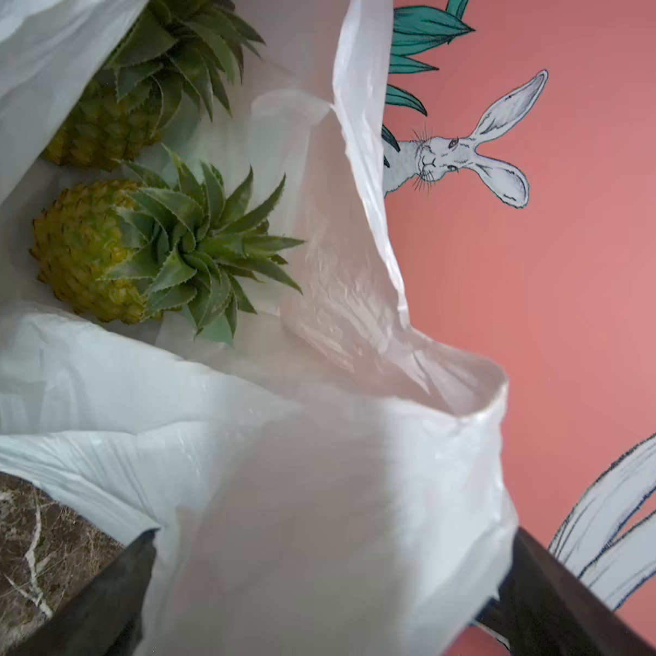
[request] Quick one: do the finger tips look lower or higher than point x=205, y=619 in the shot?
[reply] The finger tips are higher in the shot.
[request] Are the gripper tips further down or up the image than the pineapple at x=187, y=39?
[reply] In the image, the gripper tips appear further down.
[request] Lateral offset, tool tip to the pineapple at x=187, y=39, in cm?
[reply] 7.7 cm to the left, approximately.
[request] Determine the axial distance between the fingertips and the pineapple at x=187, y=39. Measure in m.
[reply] That'd be 0.180 m.
